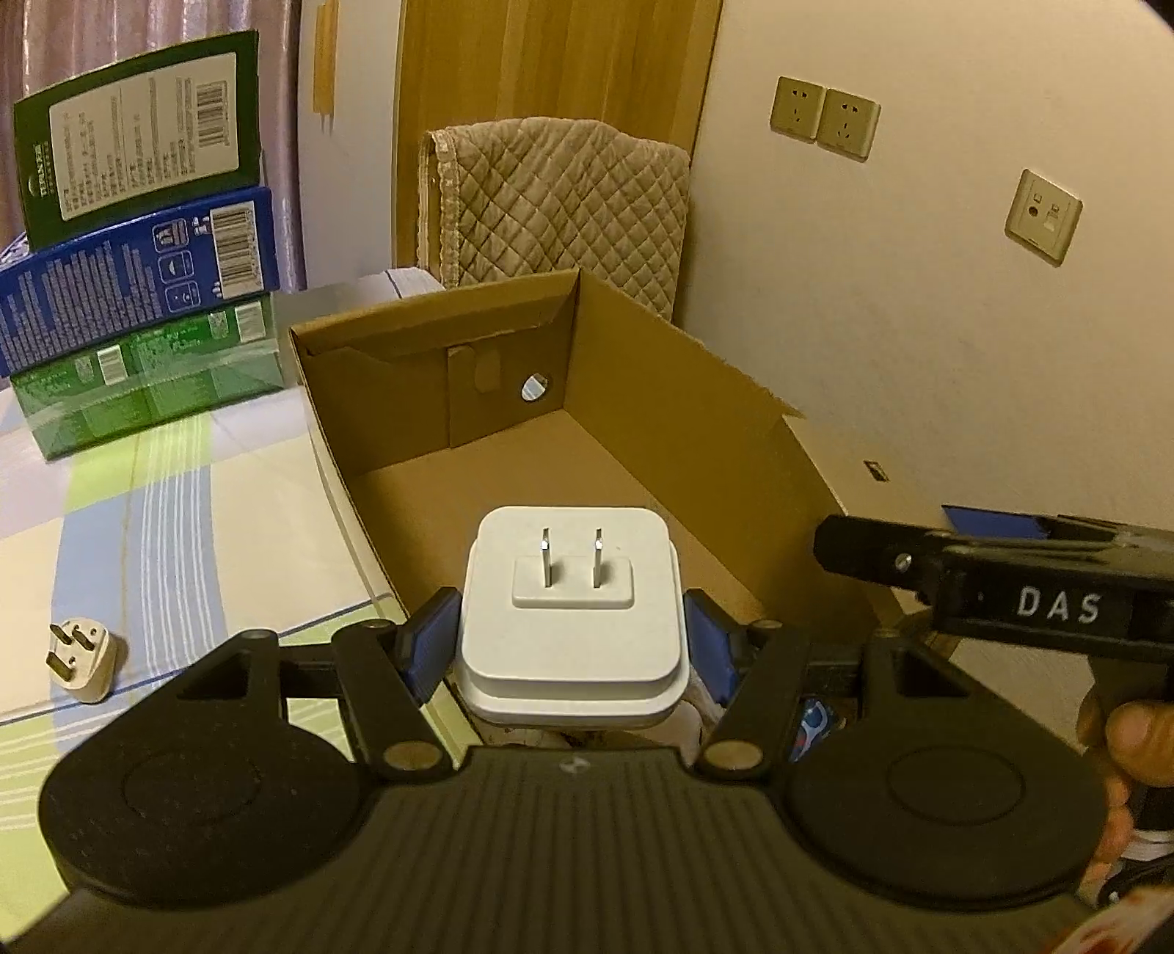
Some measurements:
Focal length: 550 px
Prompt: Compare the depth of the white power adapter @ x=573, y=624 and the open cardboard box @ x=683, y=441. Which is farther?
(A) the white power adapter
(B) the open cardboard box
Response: (B) the open cardboard box

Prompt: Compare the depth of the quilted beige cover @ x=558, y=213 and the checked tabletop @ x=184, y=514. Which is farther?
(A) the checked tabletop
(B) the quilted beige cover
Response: (B) the quilted beige cover

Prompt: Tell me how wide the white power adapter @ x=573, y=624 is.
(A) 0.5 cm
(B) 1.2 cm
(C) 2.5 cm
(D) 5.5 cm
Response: (D) 5.5 cm

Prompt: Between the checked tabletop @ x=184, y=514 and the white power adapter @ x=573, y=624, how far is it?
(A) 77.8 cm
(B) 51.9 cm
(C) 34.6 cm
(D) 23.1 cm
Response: (C) 34.6 cm

